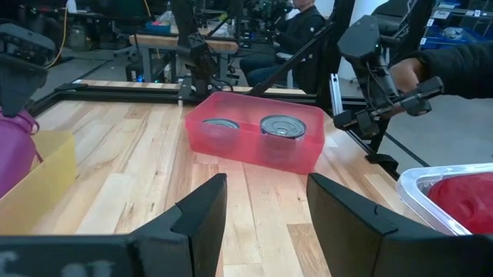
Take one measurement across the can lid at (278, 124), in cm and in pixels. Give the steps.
Real size ≈ 8.5 cm
Opposite edges: (260, 121), (306, 130)
Apparent size = sqrt((306 - 260)^2 + (130 - 121)^2) = 47 px
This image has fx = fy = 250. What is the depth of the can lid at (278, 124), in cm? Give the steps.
Depth = focal length * real size / apparent size = 250 * 8.5 / 47 = 45.2 cm
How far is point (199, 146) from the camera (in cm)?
47.5
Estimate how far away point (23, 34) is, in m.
0.312
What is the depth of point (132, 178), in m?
0.396
